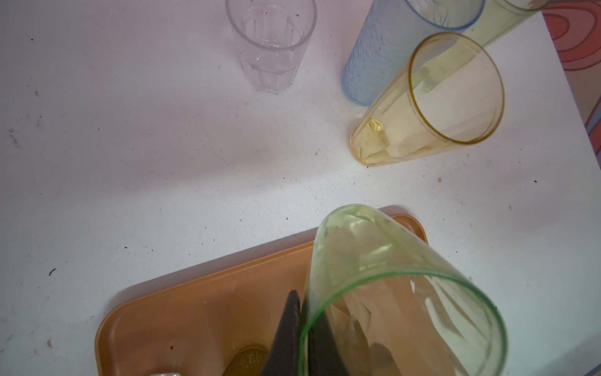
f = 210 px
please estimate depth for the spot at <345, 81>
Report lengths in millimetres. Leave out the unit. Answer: 284
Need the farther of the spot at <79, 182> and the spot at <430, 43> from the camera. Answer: spot at <79, 182>
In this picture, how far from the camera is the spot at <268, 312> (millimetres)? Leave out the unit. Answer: 243
